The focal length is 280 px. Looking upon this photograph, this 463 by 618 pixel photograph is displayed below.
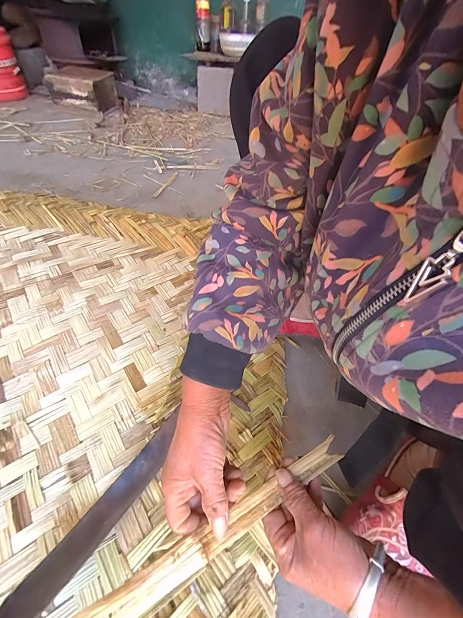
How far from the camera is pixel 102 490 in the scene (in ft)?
1.158

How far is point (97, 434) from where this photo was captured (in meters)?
0.400

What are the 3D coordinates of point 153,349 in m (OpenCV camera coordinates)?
(-0.141, 0.072, 0.501)

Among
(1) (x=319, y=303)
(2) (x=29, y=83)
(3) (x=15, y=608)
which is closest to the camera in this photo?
(1) (x=319, y=303)

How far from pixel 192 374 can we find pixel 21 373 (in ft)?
1.161

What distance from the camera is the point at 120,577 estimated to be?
29.7cm

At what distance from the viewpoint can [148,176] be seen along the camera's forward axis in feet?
3.211

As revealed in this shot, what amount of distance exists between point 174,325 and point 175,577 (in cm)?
36.5

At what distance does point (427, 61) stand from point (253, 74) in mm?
232

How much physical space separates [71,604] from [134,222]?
2.331 ft

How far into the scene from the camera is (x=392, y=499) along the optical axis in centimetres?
31.8

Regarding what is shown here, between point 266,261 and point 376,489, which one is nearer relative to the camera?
point 266,261

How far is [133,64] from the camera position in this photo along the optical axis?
4.916ft

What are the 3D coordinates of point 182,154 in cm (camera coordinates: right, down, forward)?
(-19.4, -61.5, 110.8)

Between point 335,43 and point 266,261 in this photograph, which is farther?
point 266,261

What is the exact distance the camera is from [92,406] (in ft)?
1.399

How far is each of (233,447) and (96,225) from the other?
64.6cm

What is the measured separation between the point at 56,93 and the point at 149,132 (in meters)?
0.475

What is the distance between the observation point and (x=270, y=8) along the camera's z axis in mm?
1254

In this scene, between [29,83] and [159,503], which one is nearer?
[159,503]

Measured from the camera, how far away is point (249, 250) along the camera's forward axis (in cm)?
27.7

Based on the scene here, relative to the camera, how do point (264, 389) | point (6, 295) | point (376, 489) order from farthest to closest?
point (6, 295) → point (264, 389) → point (376, 489)

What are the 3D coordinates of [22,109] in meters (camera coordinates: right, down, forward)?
(-0.977, -0.936, 1.307)
